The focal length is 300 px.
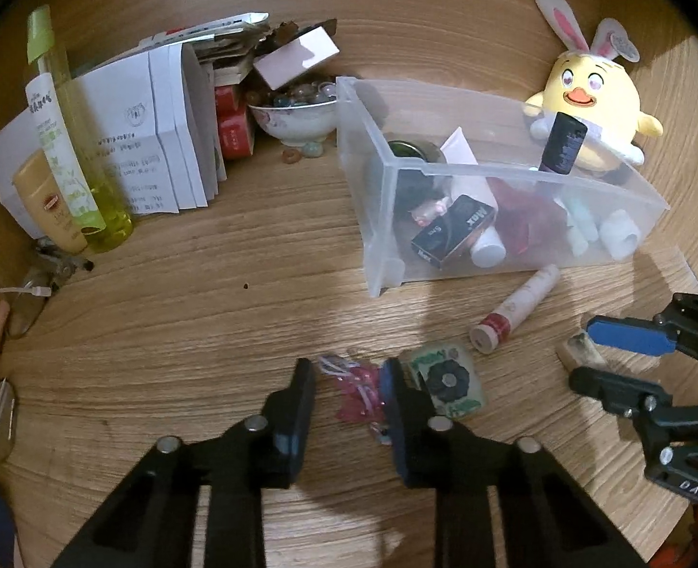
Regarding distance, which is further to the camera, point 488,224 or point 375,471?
point 488,224

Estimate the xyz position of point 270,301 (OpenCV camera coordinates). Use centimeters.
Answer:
(-4.2, 0.9, 15.5)

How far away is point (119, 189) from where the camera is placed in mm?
180

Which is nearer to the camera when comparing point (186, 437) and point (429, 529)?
point (429, 529)

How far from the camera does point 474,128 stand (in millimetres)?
238

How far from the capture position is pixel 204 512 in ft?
0.277

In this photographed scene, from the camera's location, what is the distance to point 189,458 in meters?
0.063

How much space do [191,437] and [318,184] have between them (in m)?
0.196

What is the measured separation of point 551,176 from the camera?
0.109 meters

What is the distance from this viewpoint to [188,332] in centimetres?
14.1

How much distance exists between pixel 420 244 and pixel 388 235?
0.019 metres

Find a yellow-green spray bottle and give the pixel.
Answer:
[75,165]

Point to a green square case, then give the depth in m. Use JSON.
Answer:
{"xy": [448, 379], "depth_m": 0.115}

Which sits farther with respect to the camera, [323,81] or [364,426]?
[323,81]

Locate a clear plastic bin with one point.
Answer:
[369, 213]

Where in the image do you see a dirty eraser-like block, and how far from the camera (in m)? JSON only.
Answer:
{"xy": [583, 350], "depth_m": 0.121}

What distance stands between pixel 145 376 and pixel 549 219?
231mm

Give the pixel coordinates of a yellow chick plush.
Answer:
(590, 97)

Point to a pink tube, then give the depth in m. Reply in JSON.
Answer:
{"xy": [518, 307], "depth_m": 0.136}

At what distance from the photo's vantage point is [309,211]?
0.205m

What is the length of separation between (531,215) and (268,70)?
238 mm

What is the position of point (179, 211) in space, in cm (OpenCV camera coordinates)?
(-13.9, -6.1, 21.0)

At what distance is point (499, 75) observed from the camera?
0.301 m
